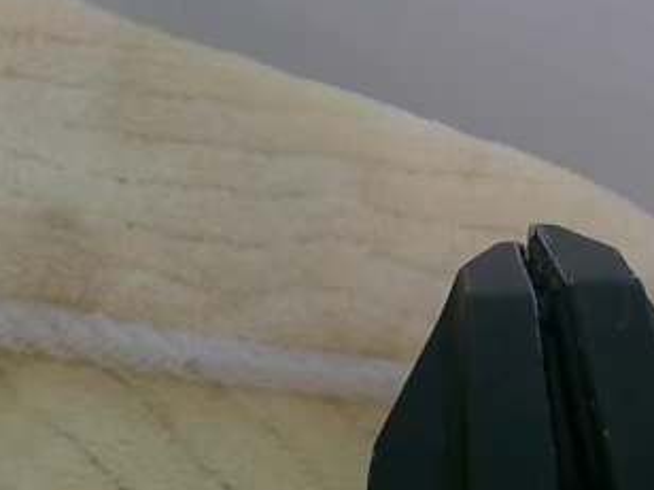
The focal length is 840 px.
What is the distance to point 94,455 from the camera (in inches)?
5.57

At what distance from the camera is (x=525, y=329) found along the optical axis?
0.070m

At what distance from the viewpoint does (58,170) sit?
178 mm

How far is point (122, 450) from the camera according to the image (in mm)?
141

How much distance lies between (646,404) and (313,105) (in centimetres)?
13.4

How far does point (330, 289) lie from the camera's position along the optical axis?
154mm

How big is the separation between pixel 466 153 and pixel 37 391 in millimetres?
93

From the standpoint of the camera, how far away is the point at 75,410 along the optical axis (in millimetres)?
146

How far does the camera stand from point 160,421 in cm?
14.3

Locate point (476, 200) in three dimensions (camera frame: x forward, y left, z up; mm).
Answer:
(166, -30, 9)

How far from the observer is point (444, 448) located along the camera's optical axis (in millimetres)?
64

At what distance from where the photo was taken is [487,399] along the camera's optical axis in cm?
6.4

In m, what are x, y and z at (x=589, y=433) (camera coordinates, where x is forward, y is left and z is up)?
(0.062, -0.020, -0.014)

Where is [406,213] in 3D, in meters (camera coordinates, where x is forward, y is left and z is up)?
(0.165, -0.016, 0.006)
